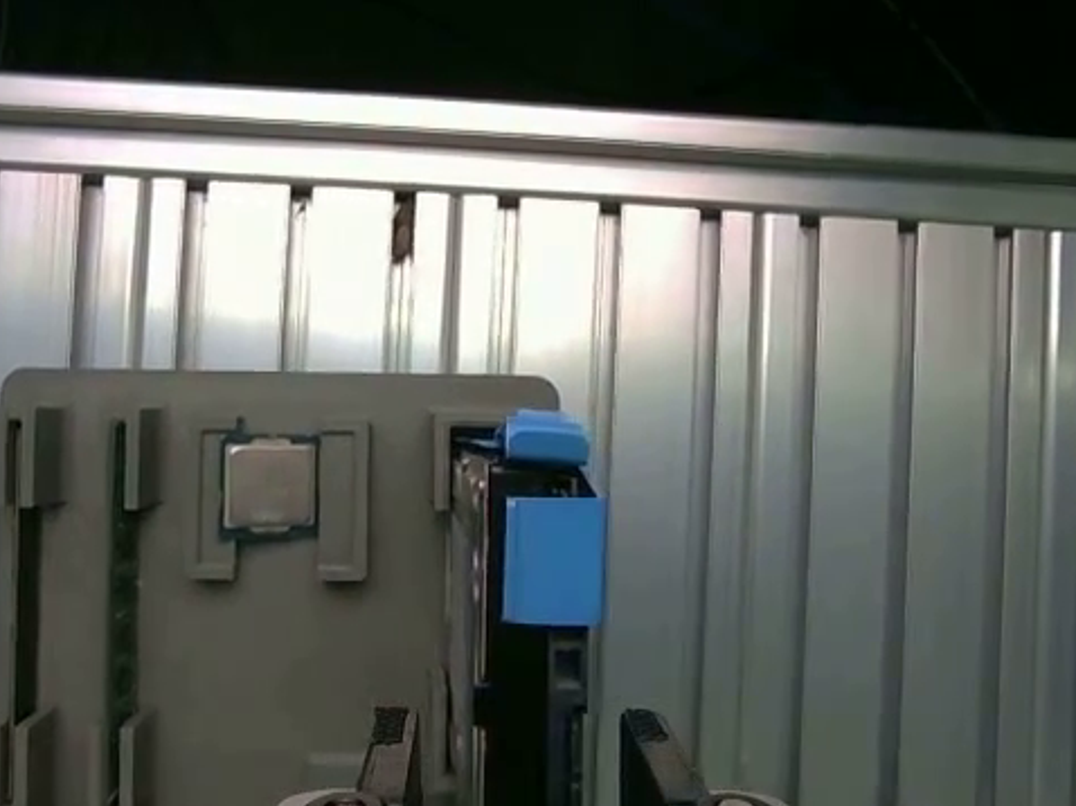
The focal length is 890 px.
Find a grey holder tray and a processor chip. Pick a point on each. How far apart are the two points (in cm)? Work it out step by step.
Grey holder tray: pixel (266, 681), depth ≈ 32.9 cm
Processor chip: pixel (271, 482), depth ≈ 32.2 cm
Difference across the image ≈ 7.4 cm
Depth difference = 32.9 - 32.2 = 0.7 cm
Straight-line distance = √(difference across the image² + depth difference²) = √(7.4² + 0.7²) = 7.4 cm
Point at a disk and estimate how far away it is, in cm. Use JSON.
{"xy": [527, 550], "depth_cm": 18.1}
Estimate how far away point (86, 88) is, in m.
0.339
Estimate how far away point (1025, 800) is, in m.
0.348
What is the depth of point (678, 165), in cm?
34.9
